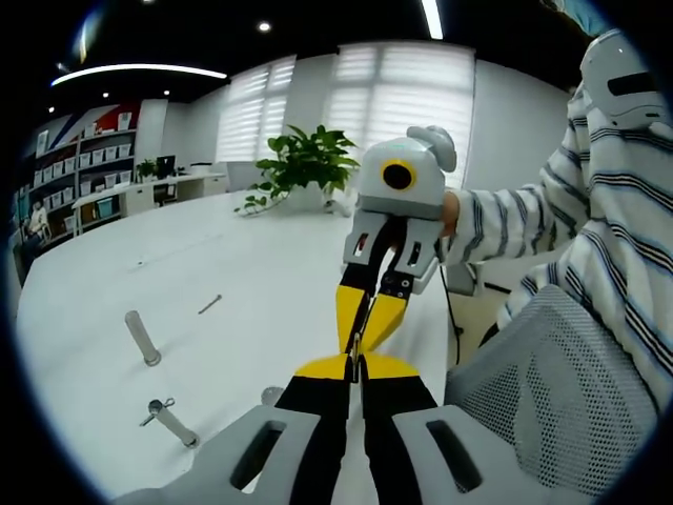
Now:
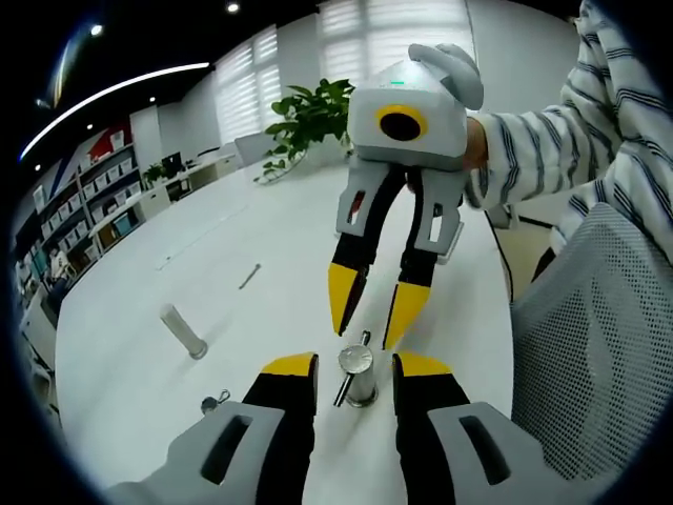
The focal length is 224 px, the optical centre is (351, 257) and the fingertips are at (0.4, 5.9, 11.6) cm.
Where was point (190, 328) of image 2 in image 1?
[148, 337]
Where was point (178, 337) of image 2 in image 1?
[137, 341]
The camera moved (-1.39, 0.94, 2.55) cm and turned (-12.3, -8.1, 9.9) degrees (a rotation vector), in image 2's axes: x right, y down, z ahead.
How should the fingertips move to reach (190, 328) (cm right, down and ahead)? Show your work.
Same point in image 1: (148, 337)
Lens distortion: too large to triangulate
Estimated depth: about 17.7 cm
Right of the camera: about -16.6 cm
Down from the camera: about 7.3 cm
From the fingertips = (right, down, depth) - fingertips = (-16.6, 7.3, 17.7) - (0.4, 5.9, 11.6) = (-17.0, 1.4, 6.1) cm
Between the fingers? no
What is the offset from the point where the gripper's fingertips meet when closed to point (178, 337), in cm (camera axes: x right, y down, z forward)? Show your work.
Same point in image 1: (137, 341)
Lens distortion: too large to triangulate
Estimated depth: about 16.0 cm
Right of the camera: about -17.1 cm
Down from the camera: about 7.8 cm
From the fingertips = (right, down, depth) - fingertips = (-17.1, 7.8, 16.0) - (0.4, 5.9, 11.6) = (-17.5, 1.9, 4.4) cm
Between the fingers? no
